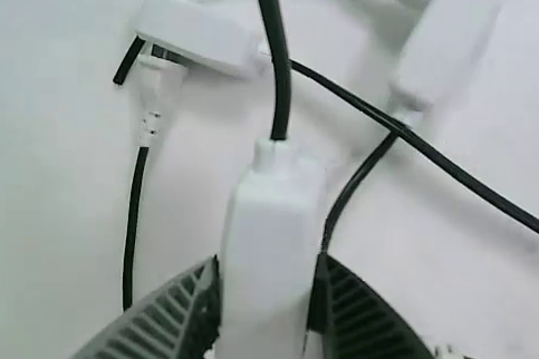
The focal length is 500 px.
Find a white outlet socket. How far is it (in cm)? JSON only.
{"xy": [267, 216], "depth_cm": 11.9}
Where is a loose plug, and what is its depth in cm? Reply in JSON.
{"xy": [161, 83], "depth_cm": 24.0}
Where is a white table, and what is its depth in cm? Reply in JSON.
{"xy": [0, 194], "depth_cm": 26.7}
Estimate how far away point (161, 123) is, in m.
0.24
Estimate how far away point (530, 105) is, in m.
0.20
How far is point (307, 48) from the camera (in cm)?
22.9
